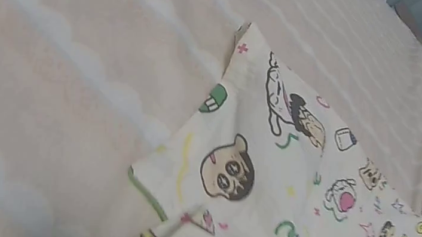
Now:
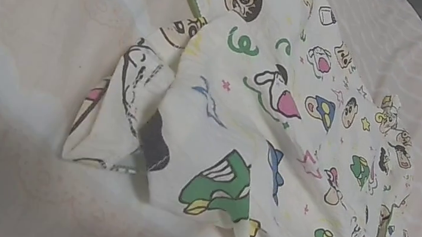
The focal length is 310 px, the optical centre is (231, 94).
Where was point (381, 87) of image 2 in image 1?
[419, 183]
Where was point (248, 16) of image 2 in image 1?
[239, 193]
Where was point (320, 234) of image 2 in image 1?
out of view
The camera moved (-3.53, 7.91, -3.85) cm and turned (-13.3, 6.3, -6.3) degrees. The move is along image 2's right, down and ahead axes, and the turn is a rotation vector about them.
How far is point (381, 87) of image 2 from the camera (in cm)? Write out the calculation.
In image 1: (419, 183)
Lens distortion: too large to triangulate
Depth by eye ≈ 55.7 cm
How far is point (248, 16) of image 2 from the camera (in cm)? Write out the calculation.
In image 1: (239, 193)
Lens distortion: small
Corrected for the turn = (239, 193) rotated by (13.3, -6.3, 6.3) degrees = (199, 117)
Shift in y = 117 − 16 = 101 px
Pixels from centre = 117 − 94 = 23 px
Depth = (focal length × move down − pixels from centre × move ahead) ÷ shift = (310 × 7.91 − 23 × (-3.85)) ÷ 101 = (2452.1 − (-88.55)) ÷ 101 = 2540.65 ÷ 101 = 25.2 cm
